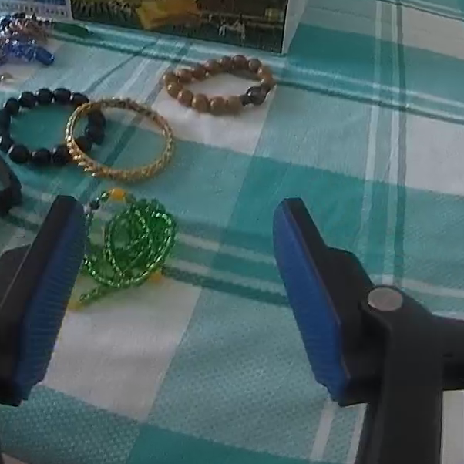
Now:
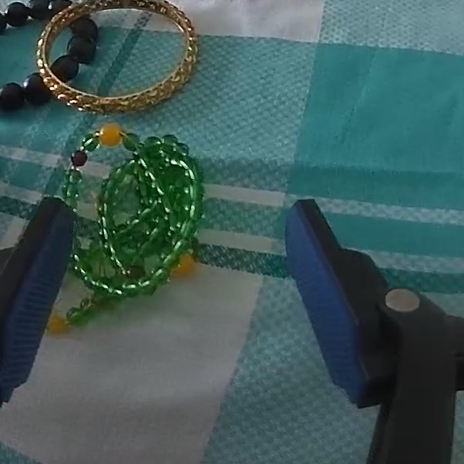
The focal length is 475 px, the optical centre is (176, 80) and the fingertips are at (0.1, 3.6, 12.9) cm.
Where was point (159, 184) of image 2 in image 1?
[147, 226]
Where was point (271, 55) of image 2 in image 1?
[221, 159]
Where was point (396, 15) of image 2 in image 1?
[308, 143]
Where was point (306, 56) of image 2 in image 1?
[243, 163]
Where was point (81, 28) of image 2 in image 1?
[95, 119]
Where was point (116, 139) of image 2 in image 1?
[120, 196]
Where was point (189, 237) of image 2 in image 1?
[161, 260]
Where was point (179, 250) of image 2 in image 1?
[153, 268]
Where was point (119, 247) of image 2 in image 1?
[117, 261]
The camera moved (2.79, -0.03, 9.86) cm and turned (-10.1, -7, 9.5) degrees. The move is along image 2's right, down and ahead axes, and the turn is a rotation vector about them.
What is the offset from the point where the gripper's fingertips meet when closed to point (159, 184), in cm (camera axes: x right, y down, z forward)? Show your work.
Match in image 1: (147, 226)
Lens distortion: small
Without the rotation = (147, 226) rotated by (10.1, 7, -9.5) degrees = (222, 137)
Shift in x = 222 - 159 = 63 px
Pixels from centre = 222 - 176 = 46 px
Depth = (focal length × move right - pixels from centre × move ahead) / shift = (475 × 2.79 - 46 × 9.86) / 63 = (1325.25 - 453.56) / 63 = 871.69 / 63 = 13.8 cm
Right of the camera = (x - centre x) × depth / focal length = (159 - 176) × 13.8 / 475 = -0.5 cm
Down from the camera = (y - centre y) × depth / focal length = (184 - 80) × 13.8 / 475 = 3.0 cm
From the fingertips = (right, down, depth) - fingertips = (-0.5, 3.0, 13.8) - (0.1, 3.6, 12.9) = (-0.6, -0.6, 0.9) cm
Between the fingers? maybe
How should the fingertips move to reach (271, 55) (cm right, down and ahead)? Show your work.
Match in image 1: (221, 159)
Lens distortion: small
Without the rotation = (221, 159) rotated by (10.1, 7, -9.5) degrees = (285, 62)
Shift in x = 285 - 271 = 14 px
Pixels from centre = 285 - 176 = 109 px
Depth = (focal length × move right - pixels from centre × move ahead) / shift = (475 × 2.79 - 109 × 9.86) / 14 = (1325.25 - 1074.74) / 14 = 250.51 / 14 = 17.9 cm
Right of the camera = (x - centre x) × depth / focal length = (271 - 176) × 17.9 / 475 = 3.6 cm
Down from the camera = (y - centre y) × depth / focal length = (55 - 80) × 17.9 / 475 = -0.9 cm
From the fingertips = (right, down, depth) - fingertips = (3.6, -0.9, 17.9) - (0.1, 3.6, 12.9) = (3.5, -4.5, 5.0) cm
Between the fingers? no
